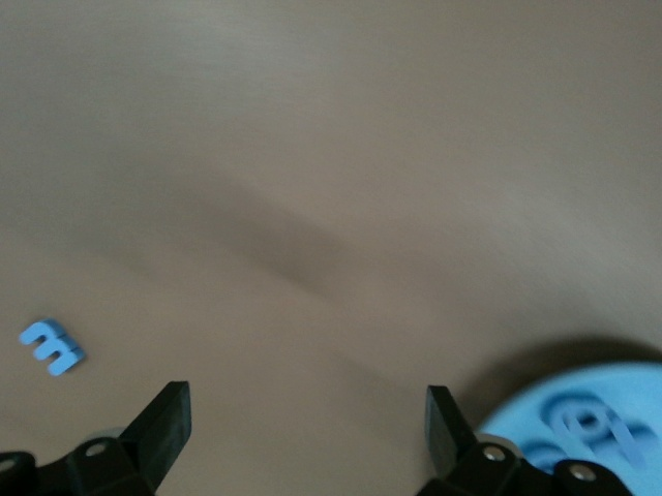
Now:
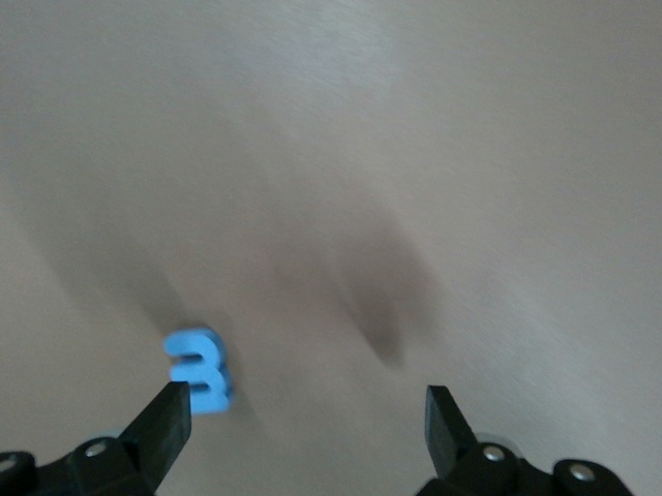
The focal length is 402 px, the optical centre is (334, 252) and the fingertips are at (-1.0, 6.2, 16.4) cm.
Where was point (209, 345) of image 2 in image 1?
[47, 328]
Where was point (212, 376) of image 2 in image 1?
[55, 345]
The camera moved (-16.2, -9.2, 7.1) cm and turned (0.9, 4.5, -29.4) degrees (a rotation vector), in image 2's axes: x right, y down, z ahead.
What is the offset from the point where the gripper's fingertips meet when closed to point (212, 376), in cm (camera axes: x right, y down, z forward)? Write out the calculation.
Match in image 1: (55, 345)
Lens distortion: small
Without the rotation = (55, 345) rotated by (-0.9, -4.5, 29.4) degrees = (-6, 190)
Disparity in x = -6 - 212 = -218 px
Pixels from centre = -6 - 334 = -340 px
Depth = (focal length * move right - pixels from centre * move ahead) / disparity = (402 * (-16.2) - (-340) * 7.1) / (-218) = (-6512.4 - (-2414)) / (-218) = -4098.4 / (-218) = 18.8 cm
Right of the camera = (x - centre x) * depth / focal length = (212 - 334) * 18.8 / 402 = -5.7 cm
Down from the camera = (y - centre y) * depth / focal length = (376 - 252) * 18.8 / 402 = 5.8 cm
Offset = (right, down, depth) - fingertips = (-5.7, 5.8, 18.8) - (-1.0, 6.2, 16.4) = (-4.7, -0.4, 2.4) cm
Between the fingers? no
